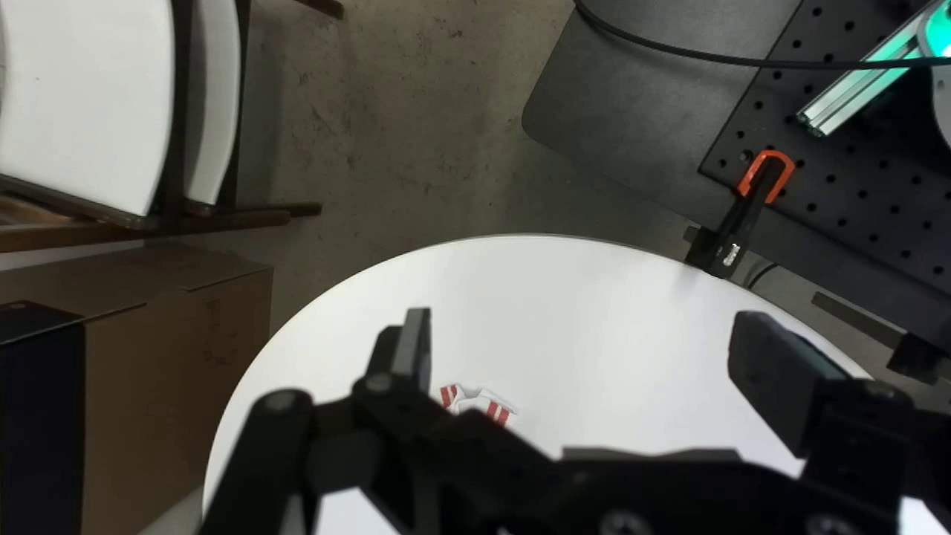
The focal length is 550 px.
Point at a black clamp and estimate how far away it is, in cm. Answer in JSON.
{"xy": [721, 249], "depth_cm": 46.6}
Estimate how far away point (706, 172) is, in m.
0.50
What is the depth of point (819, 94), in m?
0.46
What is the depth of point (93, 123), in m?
1.00
